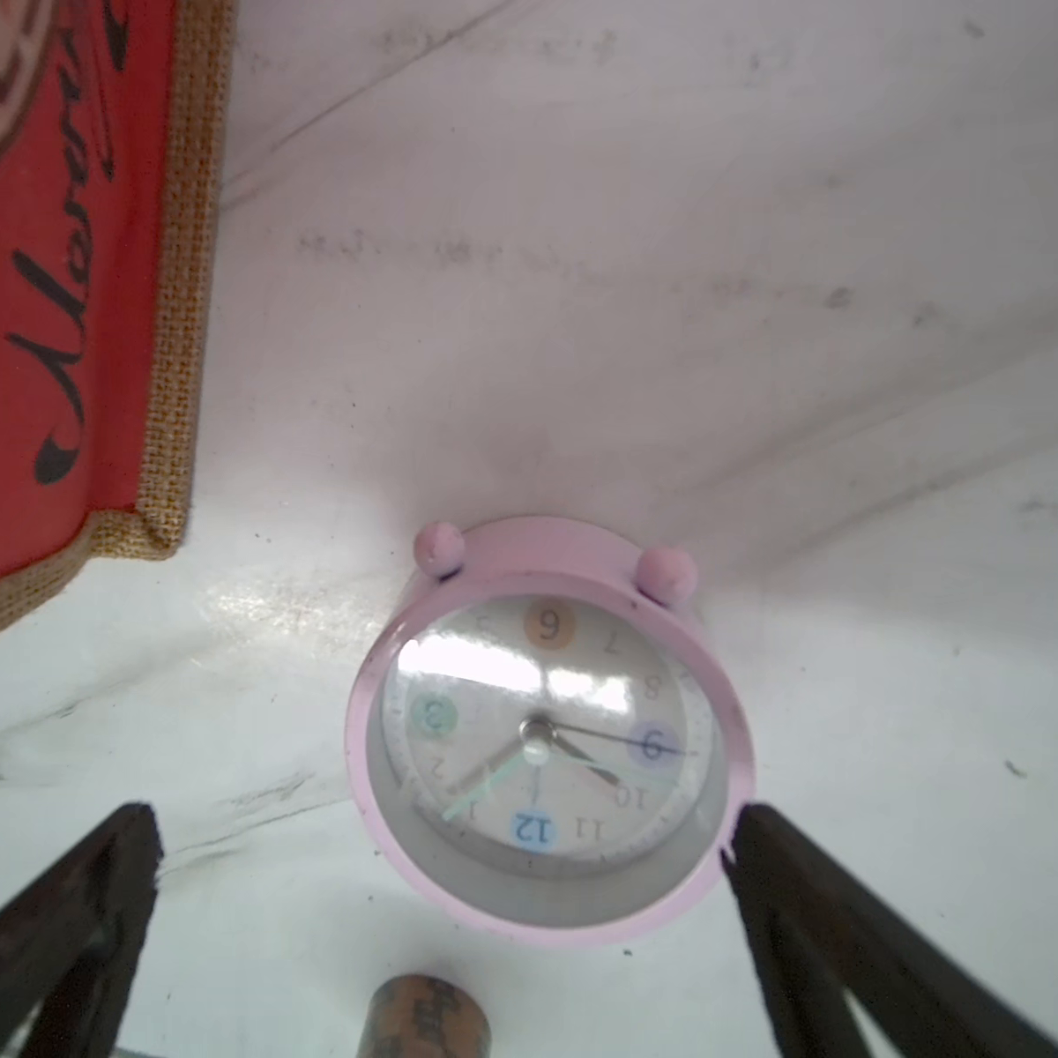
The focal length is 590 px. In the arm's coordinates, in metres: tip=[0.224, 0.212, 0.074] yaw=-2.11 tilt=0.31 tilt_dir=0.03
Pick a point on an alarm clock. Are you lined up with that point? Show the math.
Alarm clock: at (548, 734)
Where the gripper would land: (477, 705)
Gap right in the picture ≈ 0.017 m
Gap up in the picture ≈ -0.005 m
Picture right, in the arm's axes = (cos(yaw), sin(yaw)) = (cos(-2.11), sin(-2.11)) = (-0.513, -0.858)
Picture up, in the arm's axes = (-sin(yaw), cos(yaw)) = (0.858, -0.513)
Move = gap right × picture right + gap up × picture up = 0.017 × (-0.513, -0.858) + (-0.005) × (0.858, -0.513) = (-0.013, -0.012) m
Target = tip + move = (0.224, 0.212) + (-0.013, -0.012) = (0.211, 0.200) m
Distance to move = √((-0.013)² + (-0.012)²) = 0.018 m
Lined up (within 0.02 m)? 0.018 < 0.02, so yes
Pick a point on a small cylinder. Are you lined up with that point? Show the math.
Small cylinder: at (431, 1018)
Where the gripper would land: (477, 705)
Gap right in the picture ≈ -0.014 m
Gap up in the picture ≈ -0.104 m
Picture right, in the arm's axes = (cos(yaw), sin(yaw)) = (cos(-2.11), sin(-2.11)) = (-0.513, -0.858)
Picture up, in the arm's axes = (-sin(yaw), cos(yaw)) = (0.858, -0.513)
Move = gap right × picture right + gap up × picture up = -0.014 × (-0.513, -0.858) + (-0.104) × (0.858, -0.513) = (-0.082, 0.065) m
Target = tip + move = (0.224, 0.212) + (-0.082, 0.065) = (0.142, 0.277) m
Distance to move = √((-0.082)² + 0.065²) = 0.105 m
Lined up (within 0.02 m)? 0.105 ≥ 0.02, so no
